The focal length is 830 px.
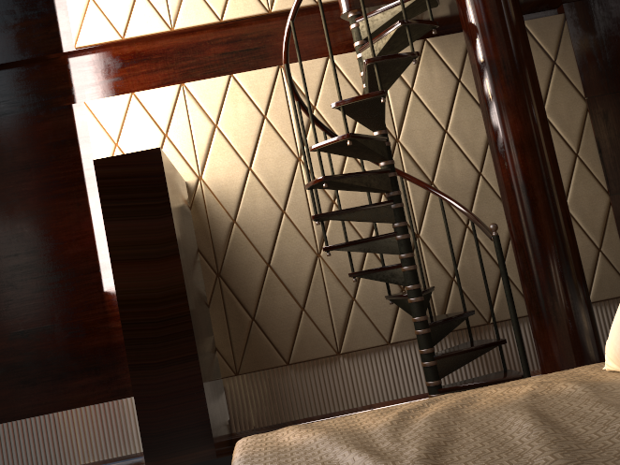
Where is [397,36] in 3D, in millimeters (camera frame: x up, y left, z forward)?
(998, -444, 4180)

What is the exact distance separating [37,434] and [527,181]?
3068 millimetres

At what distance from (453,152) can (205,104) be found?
1525mm

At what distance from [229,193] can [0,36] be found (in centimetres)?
170

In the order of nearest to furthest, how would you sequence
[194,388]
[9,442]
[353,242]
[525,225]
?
[194,388], [525,225], [353,242], [9,442]

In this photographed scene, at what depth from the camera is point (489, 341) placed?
4492mm

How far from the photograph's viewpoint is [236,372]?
4.87m

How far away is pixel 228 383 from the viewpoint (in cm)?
488

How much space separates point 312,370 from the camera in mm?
4899

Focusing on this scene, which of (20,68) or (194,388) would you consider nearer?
(194,388)

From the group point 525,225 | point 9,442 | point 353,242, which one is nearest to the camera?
point 525,225

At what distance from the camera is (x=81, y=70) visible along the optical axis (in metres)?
5.02

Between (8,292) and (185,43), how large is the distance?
183 cm

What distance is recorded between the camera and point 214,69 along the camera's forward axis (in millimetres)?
5070

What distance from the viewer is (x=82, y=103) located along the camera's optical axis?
494cm

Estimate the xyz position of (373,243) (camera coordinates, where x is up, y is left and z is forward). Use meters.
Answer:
(-0.06, -0.34, 4.45)

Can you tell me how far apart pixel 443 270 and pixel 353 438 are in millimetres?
2744

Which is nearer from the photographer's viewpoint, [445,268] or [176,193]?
[176,193]

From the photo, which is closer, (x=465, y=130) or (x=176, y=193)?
(x=176, y=193)

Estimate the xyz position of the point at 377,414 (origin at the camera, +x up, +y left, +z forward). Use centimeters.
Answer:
(-57, -21, 264)

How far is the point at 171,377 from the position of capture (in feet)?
11.9

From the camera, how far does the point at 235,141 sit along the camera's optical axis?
195 inches

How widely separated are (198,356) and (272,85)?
1972 mm
